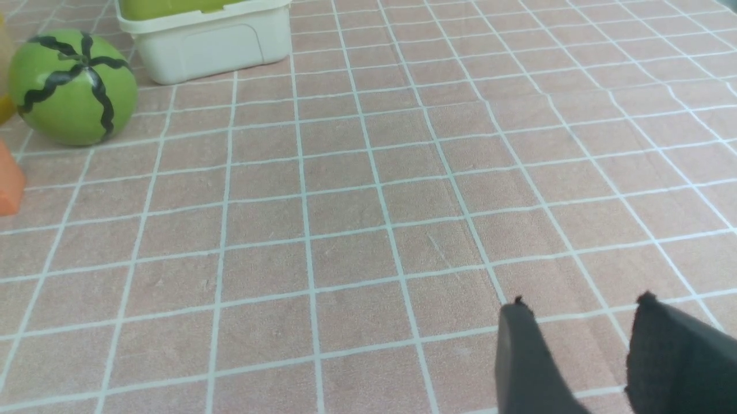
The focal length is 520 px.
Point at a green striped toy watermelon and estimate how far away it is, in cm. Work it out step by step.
Pixel: (72, 85)
Opposite edges: (45, 133), (100, 37)
Size in the image = √((100 - 45)² + (133 - 37)²) = 111 px
True size ≈ 7.5 cm
Depth = focal length · true size / size in the image = 520 · 7.5 / 111 = 35.1 cm
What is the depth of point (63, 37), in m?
0.342
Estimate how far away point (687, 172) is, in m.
0.313
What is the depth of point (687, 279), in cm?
25.5
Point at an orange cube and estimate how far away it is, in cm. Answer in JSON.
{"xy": [8, 183], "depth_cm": 32.0}
